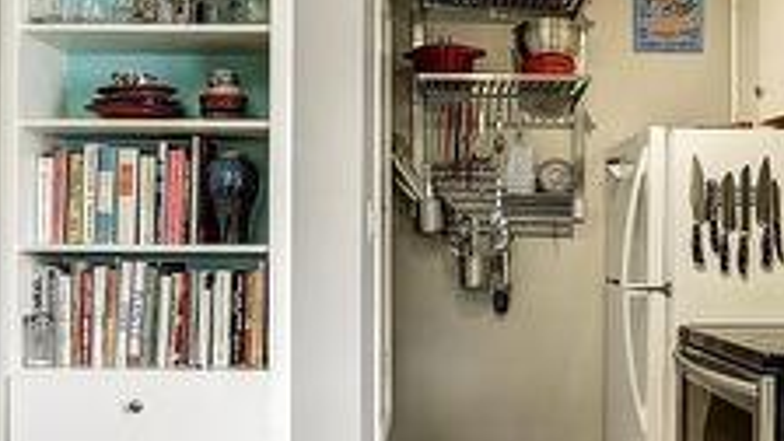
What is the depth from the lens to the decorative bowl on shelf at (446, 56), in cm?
331.4
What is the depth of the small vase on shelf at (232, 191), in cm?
246.1
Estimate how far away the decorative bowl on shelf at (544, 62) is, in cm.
335.0
